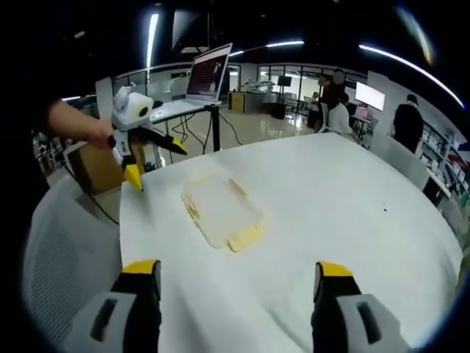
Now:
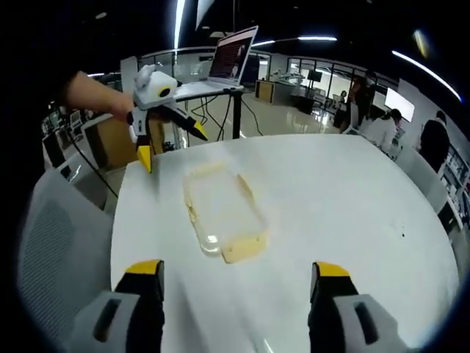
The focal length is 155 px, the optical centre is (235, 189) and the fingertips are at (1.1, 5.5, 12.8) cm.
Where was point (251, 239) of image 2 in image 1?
[250, 229]
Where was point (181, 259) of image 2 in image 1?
[191, 255]
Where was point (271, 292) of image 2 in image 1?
[276, 271]
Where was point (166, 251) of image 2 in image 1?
[176, 251]
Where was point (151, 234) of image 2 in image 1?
[159, 239]
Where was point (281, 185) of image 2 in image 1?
[269, 184]
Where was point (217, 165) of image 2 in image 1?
[208, 174]
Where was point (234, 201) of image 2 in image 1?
[230, 202]
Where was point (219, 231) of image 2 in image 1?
[222, 227]
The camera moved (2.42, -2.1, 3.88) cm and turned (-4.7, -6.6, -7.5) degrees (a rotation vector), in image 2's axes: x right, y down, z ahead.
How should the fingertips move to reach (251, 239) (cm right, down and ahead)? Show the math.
Match in image 1: (250, 229)
Lens distortion: small
With the camera's turn undone = (250, 229) rotated by (4.7, 6.6, 7.5) degrees = (263, 219)
Disparity in y = 219 - 239 = -20 px
Pixels from centre = 219 - 189 = 30 px
Depth = (focal length × move down - pixels from centre × move ahead) / disparity = (155 × (-2.1) - 30 × 3.88) / (-20) = (-325.5 - 116.4) / (-20) = -441.9 / (-20) = 22.1 cm
Right of the camera ≈ 2.3 cm
Down from the camera ≈ 7.5 cm
From the fingertips = (right, down, depth) - fingertips = (2.3, 7.5, 22.1) - (1.1, 5.5, 12.8) = (1.2, 2.0, 9.3) cm
Between the fingers? no
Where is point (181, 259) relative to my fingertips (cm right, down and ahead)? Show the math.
Match in image 1: (191, 255)
Lens distortion: significant, but it mostly cancels in the depth
With the camera's turn undone = (191, 255) rotated by (4.7, 6.6, 7.5) degrees = (204, 234)
Disparity in y = 234 - 259 = -25 px
Pixels from centre = 234 - 189 = 45 px
Depth = (focal length × move down - pixels from centre × move ahead) / disparity = (155 × (-2.1) - 45 × 3.88) / (-25) = (-325.5 - 174.6) / (-25) = -500.1 / (-25) = 20.0 cm
Right of the camera ≈ -8.0 cm
Down from the camera ≈ 10.2 cm
From the fingertips = (right, down, depth) - fingertips = (-8.0, 10.2, 20.0) - (1.1, 5.5, 12.8) = (-9.1, 4.7, 7.2) cm
Between the fingers? no
